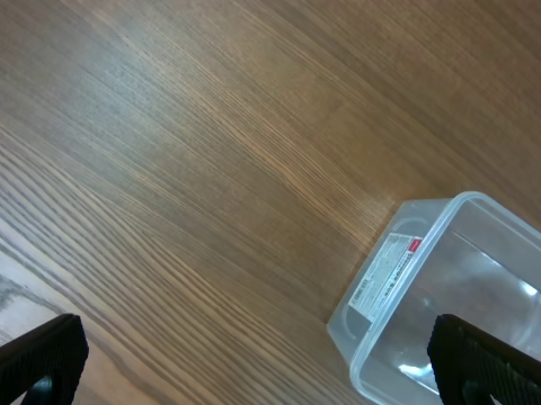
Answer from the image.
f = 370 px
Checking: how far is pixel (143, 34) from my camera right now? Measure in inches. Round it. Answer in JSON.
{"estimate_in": 13}

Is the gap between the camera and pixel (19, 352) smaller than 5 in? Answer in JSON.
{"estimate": true}

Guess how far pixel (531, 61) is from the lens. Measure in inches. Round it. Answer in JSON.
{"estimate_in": 16}

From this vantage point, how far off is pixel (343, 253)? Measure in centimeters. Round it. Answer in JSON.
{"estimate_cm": 38}

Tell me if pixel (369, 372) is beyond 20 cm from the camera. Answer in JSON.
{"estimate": true}

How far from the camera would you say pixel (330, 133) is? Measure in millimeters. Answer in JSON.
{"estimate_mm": 369}

